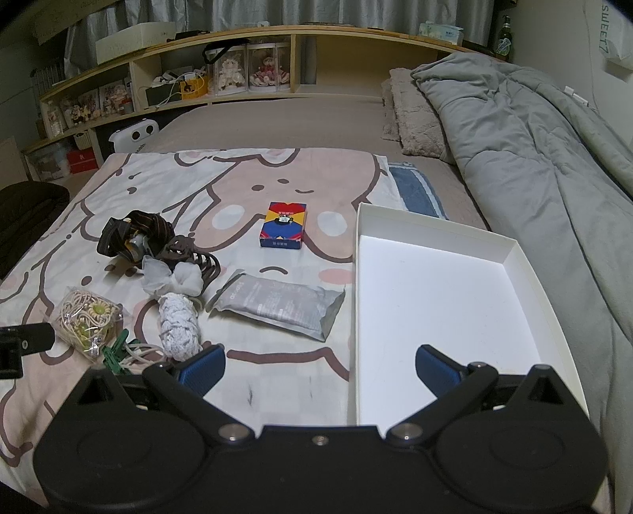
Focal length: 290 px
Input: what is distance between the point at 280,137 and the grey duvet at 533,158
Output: about 24.9 in
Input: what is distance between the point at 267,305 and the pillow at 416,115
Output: about 27.2 in
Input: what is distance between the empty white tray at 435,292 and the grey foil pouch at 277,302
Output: about 7.9 in
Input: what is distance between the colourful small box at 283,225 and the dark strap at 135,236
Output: about 8.7 in
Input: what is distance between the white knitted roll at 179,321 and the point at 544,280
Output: about 18.6 in
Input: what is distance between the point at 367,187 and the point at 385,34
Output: about 30.1 in
